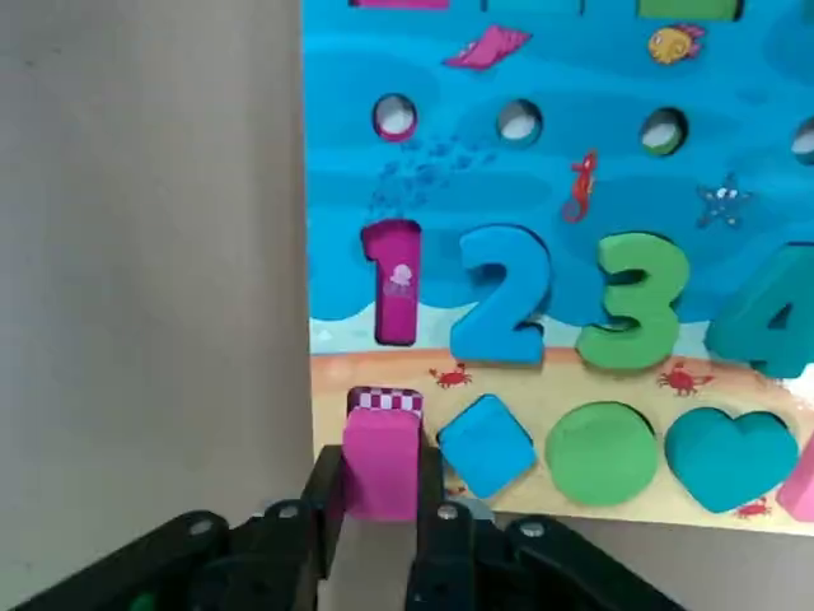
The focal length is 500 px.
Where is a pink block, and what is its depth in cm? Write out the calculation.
Location: (379, 438)
Edge pixels: (377, 519), (382, 410)
Size in pixels = sqrt((382 - 377)^2 + (519 - 410)^2) = 109 px
Actual size ≈ 3.1 cm
Distance = focal length * actual size / size in pixels = 500 * 3.1 / 109 = 14.2 cm
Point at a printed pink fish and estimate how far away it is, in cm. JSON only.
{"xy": [499, 41], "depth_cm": 11.0}
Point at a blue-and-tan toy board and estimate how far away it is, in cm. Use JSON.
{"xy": [561, 190], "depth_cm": 11.5}
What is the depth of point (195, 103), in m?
0.134
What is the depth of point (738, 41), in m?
0.110
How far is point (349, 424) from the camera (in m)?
0.136
